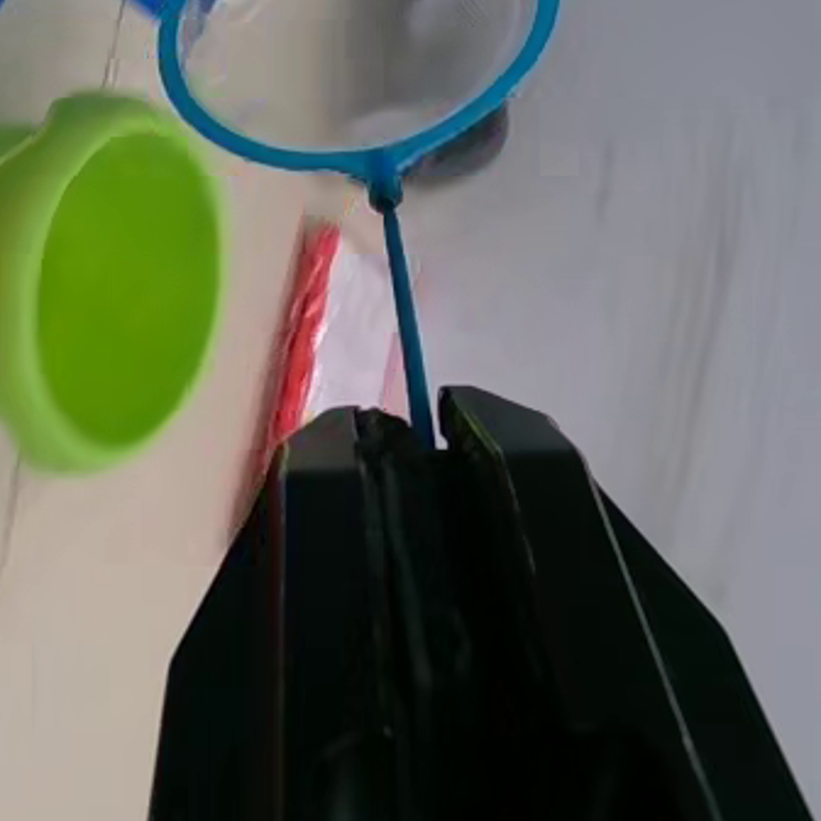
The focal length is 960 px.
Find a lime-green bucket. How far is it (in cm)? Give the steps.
Pixel: (28, 296)
Edge pixels: (12, 432), (112, 95)
Apparent size = √((112 − 12)² + (432 − 95)²) = 352 px
Physical size ≈ 10.2 cm
Depth = focal length × physical size ÷ apparent size = 960 × 10.2 ÷ 352 = 27.8 cm
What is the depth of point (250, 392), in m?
0.58
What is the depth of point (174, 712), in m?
0.06
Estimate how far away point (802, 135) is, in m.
0.72
